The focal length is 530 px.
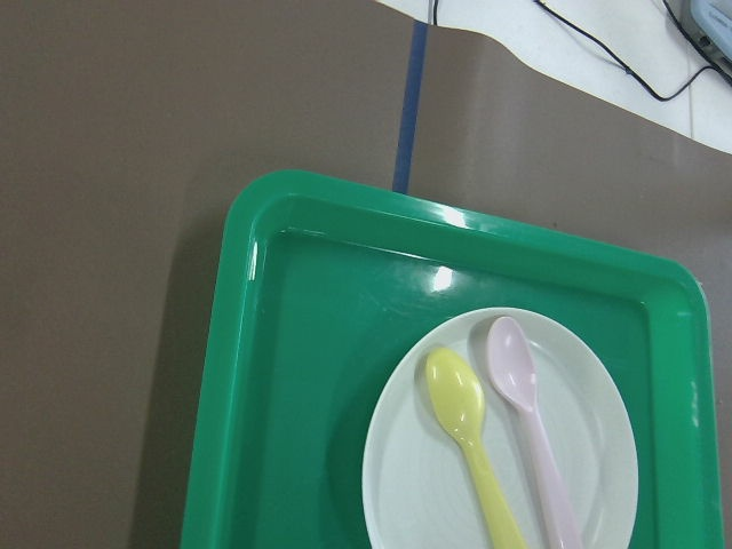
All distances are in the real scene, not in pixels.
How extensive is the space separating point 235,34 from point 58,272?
16.2 cm

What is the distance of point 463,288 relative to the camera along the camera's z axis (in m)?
0.329

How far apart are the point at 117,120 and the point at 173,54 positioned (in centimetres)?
5.0

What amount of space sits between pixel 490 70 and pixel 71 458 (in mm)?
341

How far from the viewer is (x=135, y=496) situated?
24.3 centimetres

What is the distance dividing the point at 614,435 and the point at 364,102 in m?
0.264

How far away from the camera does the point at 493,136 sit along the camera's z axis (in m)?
0.362

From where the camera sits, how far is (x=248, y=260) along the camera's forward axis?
9.94 inches

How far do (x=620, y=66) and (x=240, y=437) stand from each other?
16.16 inches

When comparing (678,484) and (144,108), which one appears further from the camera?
(678,484)

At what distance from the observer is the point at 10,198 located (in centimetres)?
24.6

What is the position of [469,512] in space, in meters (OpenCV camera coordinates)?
(0.058, 0.133, 0.299)

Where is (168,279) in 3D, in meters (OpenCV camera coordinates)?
(-0.099, 0.001, 0.265)

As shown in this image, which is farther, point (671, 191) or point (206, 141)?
point (671, 191)

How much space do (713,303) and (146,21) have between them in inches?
17.38

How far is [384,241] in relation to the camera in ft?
1.004

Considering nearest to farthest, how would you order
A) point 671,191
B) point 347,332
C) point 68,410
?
1. point 68,410
2. point 347,332
3. point 671,191

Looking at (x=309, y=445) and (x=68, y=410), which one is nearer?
(x=68, y=410)

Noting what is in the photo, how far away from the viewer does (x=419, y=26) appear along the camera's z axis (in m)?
0.356

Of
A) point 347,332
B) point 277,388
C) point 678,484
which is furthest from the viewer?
point 678,484

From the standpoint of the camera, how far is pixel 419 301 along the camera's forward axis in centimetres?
31.6

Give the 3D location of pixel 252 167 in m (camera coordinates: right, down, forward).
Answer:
(-0.063, -0.060, 0.293)

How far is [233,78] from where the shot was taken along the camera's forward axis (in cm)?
29.8
